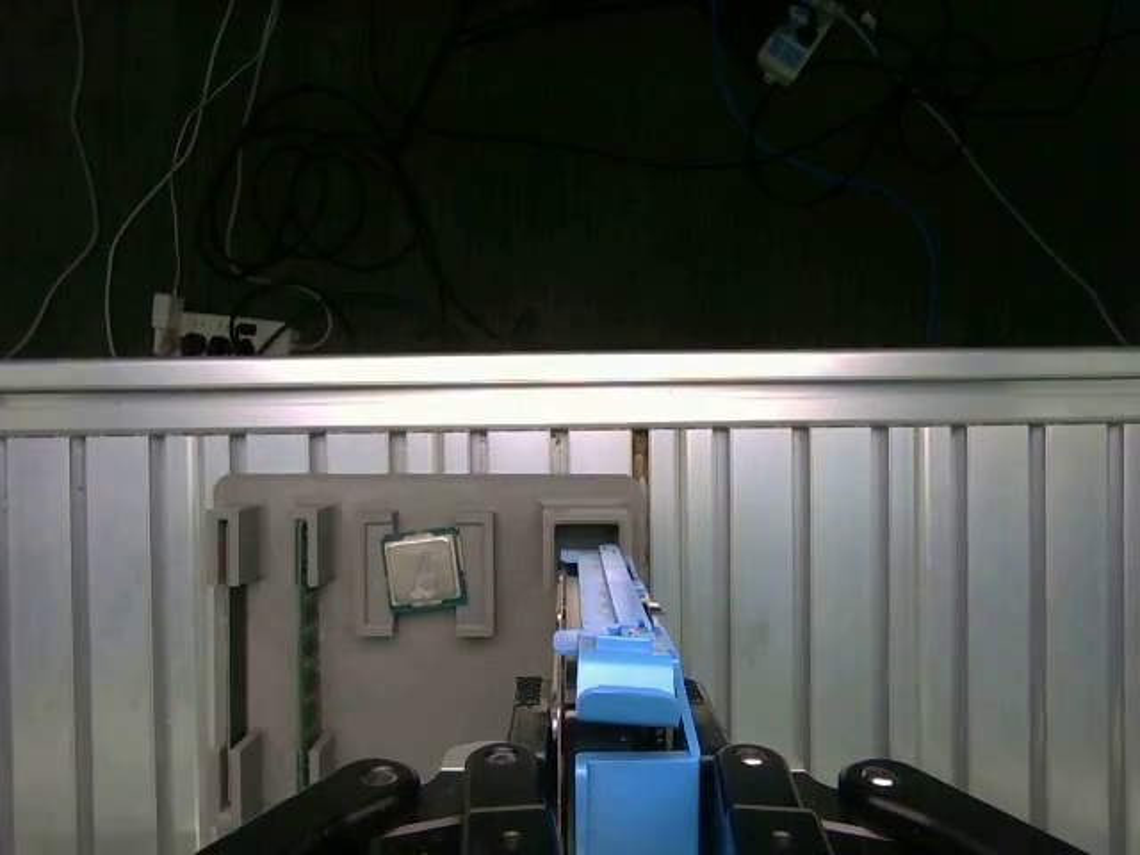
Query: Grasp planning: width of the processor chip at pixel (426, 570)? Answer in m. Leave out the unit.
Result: 0.036
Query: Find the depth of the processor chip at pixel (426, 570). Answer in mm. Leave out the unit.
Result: 328
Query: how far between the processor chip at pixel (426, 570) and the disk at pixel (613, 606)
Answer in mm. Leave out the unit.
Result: 171
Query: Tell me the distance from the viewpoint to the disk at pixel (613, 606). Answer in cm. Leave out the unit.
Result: 17.7
